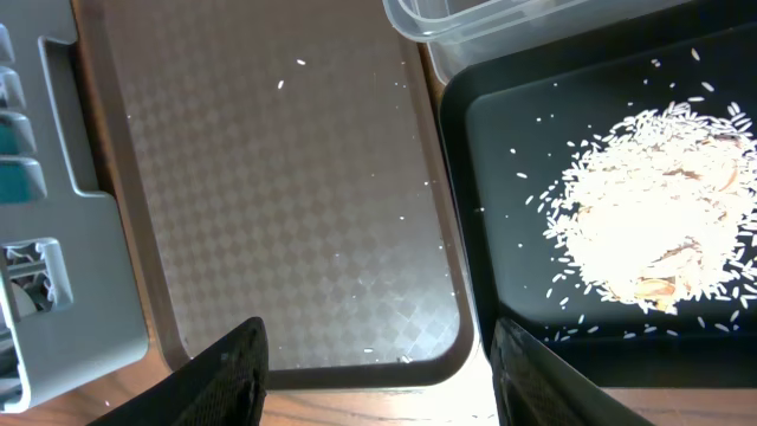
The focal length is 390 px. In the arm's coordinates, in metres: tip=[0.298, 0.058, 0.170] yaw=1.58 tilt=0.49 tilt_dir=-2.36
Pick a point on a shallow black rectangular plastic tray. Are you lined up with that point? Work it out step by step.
Shallow black rectangular plastic tray: at (545, 96)
Going straight down, the gripper lands at: (464, 245)
Error right in the picture ≈ 0.045 m
Error up in the picture ≈ 0.093 m
Picture right, in the arm's axes = (cos(yaw), sin(yaw)) = (cos(1.58), sin(1.58)) = (-0.009, 1.000)
Picture up, in the arm's axes = (-sin(yaw), cos(yaw)) = (-1.000, -0.009)
Move = error right · picture right + error up · picture up = 0.045 · (-0.009, 1.000) + 0.093 · (-1.000, -0.009) = (-0.093, 0.044) m
Target = tip + move = (0.298, 0.058) + (-0.093, 0.044) = (0.205, 0.102) m
Length of the move = √((-0.093)² + 0.044²) = 0.103 m
Lined up (within 0.02 m)? 0.103 ≥ 0.02, so no
